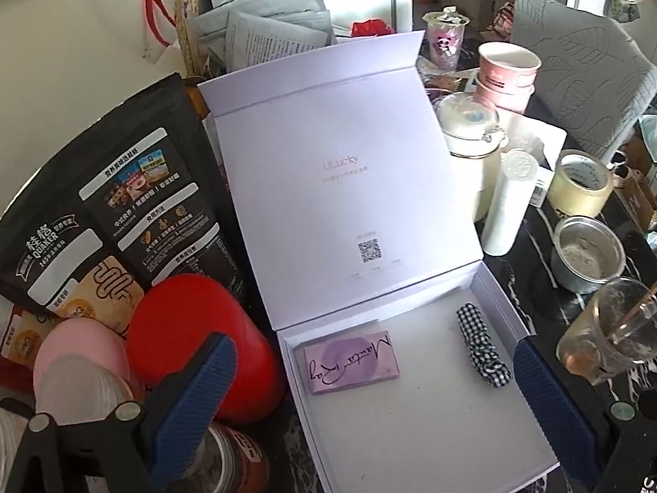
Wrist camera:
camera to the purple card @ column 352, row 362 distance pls 34.2 centimetres
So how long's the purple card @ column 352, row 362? 9.1 centimetres
